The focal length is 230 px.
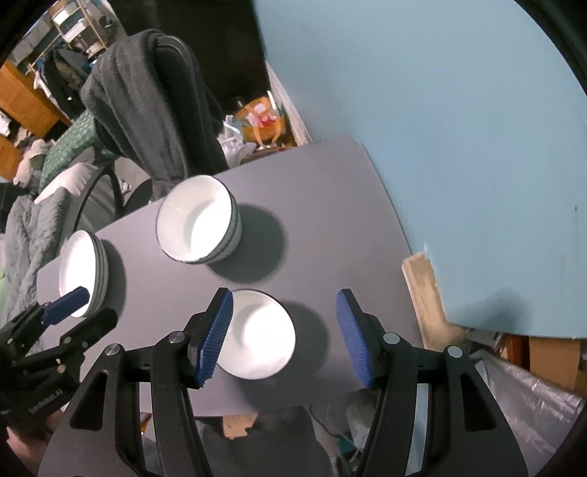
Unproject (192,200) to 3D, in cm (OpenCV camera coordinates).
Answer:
(-13.9, -5.2, 28.9)

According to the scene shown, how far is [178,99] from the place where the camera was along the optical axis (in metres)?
0.307

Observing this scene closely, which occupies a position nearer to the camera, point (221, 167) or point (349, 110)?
point (349, 110)

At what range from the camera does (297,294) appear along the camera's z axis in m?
0.289

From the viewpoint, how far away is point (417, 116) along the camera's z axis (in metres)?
0.174

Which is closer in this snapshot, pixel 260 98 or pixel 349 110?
pixel 349 110

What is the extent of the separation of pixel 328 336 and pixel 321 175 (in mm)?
224

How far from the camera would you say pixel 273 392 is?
25.8cm

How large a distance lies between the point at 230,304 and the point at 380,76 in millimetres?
267

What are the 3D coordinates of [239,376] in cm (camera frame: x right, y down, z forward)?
(-6.0, 15.8, 22.1)

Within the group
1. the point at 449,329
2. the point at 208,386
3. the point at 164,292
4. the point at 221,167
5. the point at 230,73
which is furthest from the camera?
the point at 230,73

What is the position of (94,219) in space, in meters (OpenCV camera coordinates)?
(-1.040, -0.099, 0.854)

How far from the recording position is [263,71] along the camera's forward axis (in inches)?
32.19

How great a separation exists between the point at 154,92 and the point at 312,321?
1.490 feet

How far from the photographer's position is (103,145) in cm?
42.0

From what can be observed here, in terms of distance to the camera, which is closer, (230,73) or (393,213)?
(393,213)

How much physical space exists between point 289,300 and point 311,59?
44.3 cm

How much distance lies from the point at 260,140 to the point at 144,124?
1.689 ft

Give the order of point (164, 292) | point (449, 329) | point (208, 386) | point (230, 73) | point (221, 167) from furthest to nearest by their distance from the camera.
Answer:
point (230, 73)
point (221, 167)
point (164, 292)
point (208, 386)
point (449, 329)

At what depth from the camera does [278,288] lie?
294mm

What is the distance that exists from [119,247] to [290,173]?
1.099 feet

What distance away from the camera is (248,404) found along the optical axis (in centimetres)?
25.6

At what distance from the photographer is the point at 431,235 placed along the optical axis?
0.231 metres
